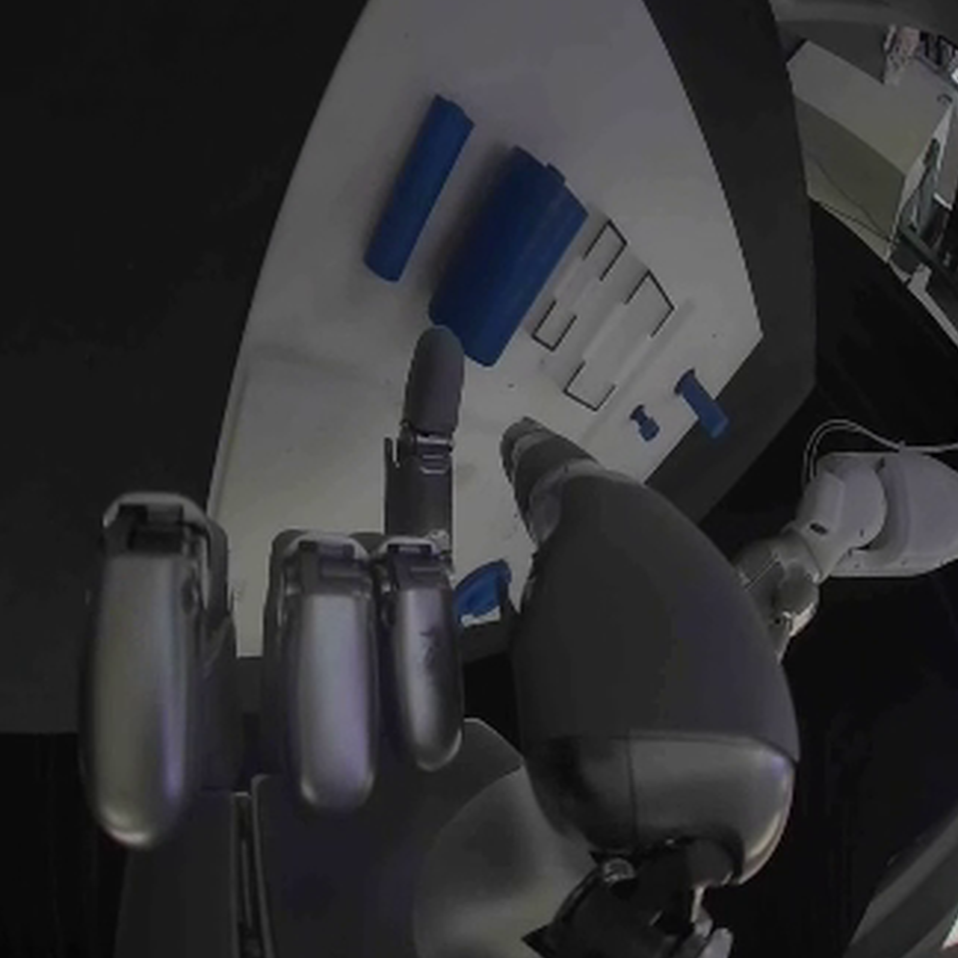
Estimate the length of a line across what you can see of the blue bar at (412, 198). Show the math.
Physical span ≈ 5.2 cm
Opposite edges: (378, 272), (456, 103)
Apparent span = √((456 - 378)² + (272 - 103)²) = 186 px
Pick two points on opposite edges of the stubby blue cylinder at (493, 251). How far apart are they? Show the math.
Physical span ≈ 3.2 cm
Opposite edges: (464, 234), (545, 283)
Apparent span = √((545 - 464)² + (283 - 234)²) = 95 px
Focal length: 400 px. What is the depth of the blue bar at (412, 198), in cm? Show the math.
Depth = focal length × physical span / apparent span = 400 × 5.2 / 186 = 11.2 cm
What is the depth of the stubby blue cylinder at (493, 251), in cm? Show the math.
Depth = focal length × physical span / apparent span = 400 × 3.2 / 95 = 13.5 cm
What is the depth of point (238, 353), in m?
0.137
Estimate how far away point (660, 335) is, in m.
0.230
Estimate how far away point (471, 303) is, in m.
0.135
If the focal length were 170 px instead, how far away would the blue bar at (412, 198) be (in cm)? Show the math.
Depth = focal length × physical span / apparent span = 170 × 5.2 / 186 = 4.8 cm
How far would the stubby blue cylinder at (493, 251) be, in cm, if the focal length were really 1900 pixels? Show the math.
Depth = focal length × physical span / apparent span = 1900 × 3.2 / 95 = 64.0 cm
